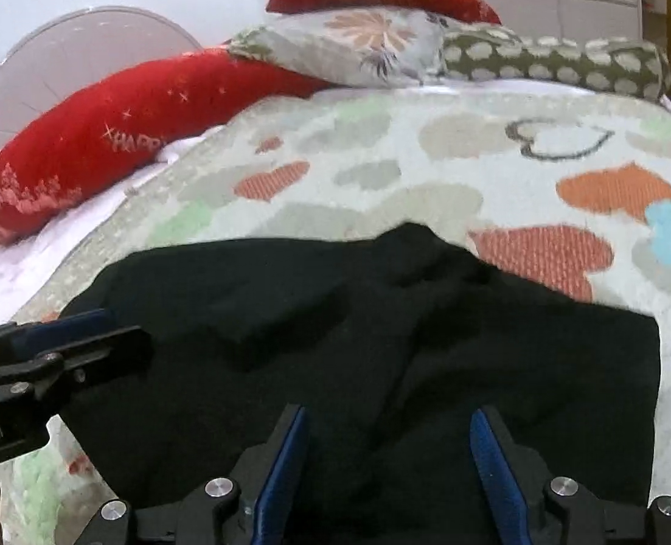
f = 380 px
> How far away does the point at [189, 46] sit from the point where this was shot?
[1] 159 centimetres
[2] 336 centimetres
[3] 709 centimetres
[1] 159 centimetres
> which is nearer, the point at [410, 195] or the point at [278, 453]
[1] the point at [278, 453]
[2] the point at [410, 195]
[1] the point at [278, 453]
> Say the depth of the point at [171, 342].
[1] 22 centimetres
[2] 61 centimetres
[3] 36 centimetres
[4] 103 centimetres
[1] 22 centimetres
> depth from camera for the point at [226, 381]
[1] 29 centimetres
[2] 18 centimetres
[2] 18 centimetres
